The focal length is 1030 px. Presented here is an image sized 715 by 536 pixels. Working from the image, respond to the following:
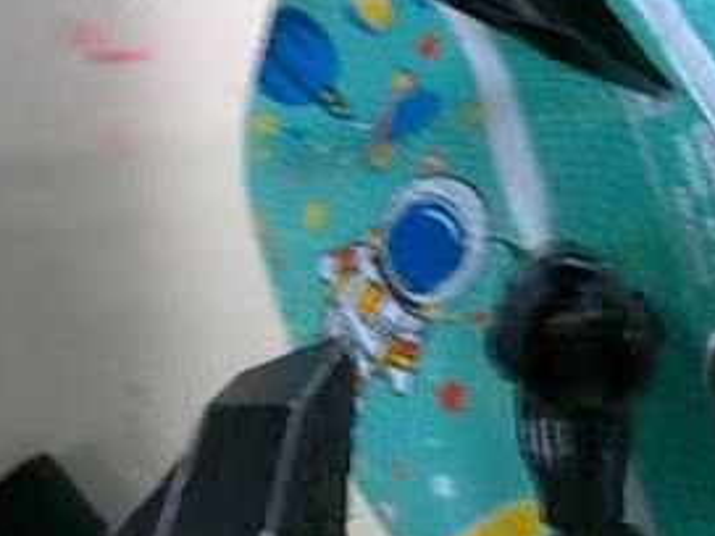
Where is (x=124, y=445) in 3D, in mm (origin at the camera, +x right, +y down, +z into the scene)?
(-57, 44, 259)

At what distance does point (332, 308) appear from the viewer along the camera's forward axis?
0.18 meters

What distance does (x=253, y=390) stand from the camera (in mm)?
84

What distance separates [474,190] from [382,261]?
0.02 meters

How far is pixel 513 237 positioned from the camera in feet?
0.50

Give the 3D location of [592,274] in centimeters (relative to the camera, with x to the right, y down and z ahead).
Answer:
(2.6, 0.1, 11.5)

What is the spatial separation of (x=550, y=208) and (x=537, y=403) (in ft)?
0.14

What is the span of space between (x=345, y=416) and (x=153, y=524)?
2.6cm

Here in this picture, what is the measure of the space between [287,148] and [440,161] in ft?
0.13

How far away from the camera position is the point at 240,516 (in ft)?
0.23

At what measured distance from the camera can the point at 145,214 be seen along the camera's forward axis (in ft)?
0.89

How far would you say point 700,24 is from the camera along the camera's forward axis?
12.2 centimetres

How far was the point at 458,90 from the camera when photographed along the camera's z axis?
16.6 cm

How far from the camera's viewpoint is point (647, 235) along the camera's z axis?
13.0cm

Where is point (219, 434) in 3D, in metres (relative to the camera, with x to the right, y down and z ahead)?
(-0.010, 0.012, 0.078)

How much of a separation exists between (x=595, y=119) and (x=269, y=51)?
0.08 m

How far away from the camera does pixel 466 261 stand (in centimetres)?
16.1
